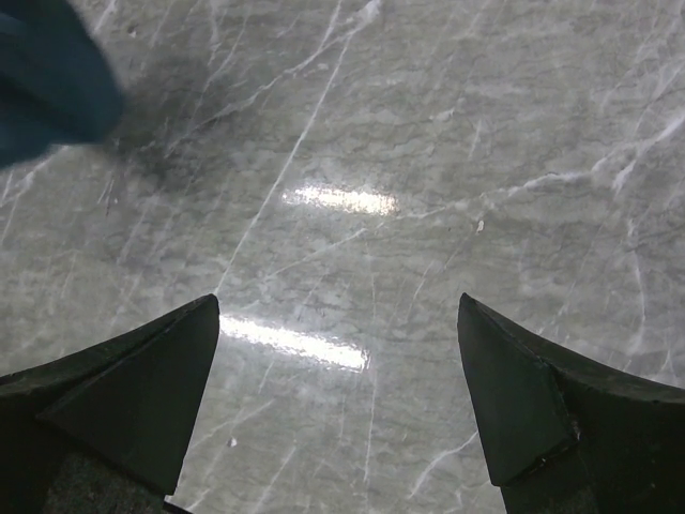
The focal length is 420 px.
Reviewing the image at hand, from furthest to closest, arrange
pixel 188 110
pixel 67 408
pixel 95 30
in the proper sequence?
pixel 95 30, pixel 188 110, pixel 67 408

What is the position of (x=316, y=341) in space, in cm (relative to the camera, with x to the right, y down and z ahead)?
(-2.7, 6.7, 32.7)

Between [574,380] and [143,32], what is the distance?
0.453 metres

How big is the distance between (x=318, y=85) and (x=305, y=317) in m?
0.184

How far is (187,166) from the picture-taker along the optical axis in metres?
0.369

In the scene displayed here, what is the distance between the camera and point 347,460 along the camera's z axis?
12.45 inches

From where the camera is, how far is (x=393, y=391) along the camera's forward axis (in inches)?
12.09

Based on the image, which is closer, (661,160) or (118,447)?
(118,447)

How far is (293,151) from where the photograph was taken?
33.7 centimetres

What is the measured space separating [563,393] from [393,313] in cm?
23.4

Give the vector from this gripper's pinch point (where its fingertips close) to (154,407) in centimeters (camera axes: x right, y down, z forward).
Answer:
(-4.3, 1.9, -4.6)

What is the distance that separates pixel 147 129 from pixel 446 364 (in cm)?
33.2

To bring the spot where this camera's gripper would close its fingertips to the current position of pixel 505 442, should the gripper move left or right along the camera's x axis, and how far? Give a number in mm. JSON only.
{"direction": "right", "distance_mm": 44}

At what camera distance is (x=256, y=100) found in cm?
34.9

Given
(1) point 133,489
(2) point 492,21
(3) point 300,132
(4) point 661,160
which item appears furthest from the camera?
(3) point 300,132

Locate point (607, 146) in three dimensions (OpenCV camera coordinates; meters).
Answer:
(0.165, -0.070, 0.268)

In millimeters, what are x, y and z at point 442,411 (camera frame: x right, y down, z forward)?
(65, 111, 296)

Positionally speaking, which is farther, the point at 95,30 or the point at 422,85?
the point at 95,30

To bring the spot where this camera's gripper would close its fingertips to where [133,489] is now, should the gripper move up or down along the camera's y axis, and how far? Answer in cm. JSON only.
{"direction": "down", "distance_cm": 3.4}

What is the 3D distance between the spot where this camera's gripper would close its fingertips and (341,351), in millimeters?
180

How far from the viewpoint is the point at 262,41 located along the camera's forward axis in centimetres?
34.9

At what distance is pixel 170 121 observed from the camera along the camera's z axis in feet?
1.234

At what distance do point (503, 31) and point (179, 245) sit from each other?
0.307 meters

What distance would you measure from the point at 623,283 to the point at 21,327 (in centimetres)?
54.1

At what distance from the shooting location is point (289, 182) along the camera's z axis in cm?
33.7

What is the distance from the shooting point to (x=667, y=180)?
0.257m

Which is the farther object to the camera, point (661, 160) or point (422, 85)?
point (422, 85)
